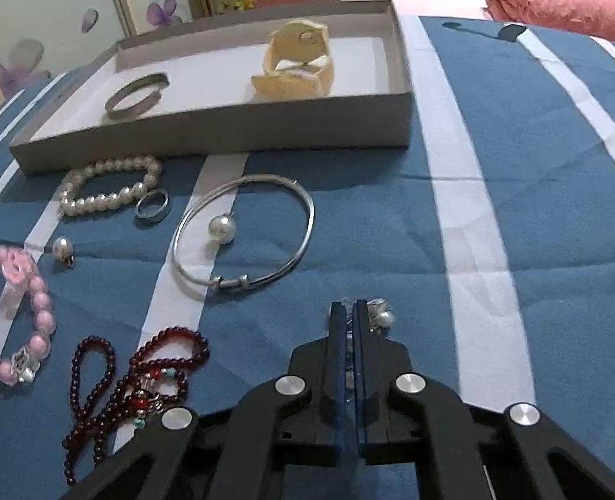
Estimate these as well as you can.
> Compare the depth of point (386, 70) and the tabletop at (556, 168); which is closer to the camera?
tabletop at (556, 168)
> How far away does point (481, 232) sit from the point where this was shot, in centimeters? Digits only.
15.3
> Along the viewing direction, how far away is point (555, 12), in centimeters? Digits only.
70.9
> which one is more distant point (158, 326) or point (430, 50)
point (430, 50)
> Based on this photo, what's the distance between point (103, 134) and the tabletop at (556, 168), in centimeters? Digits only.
28.4
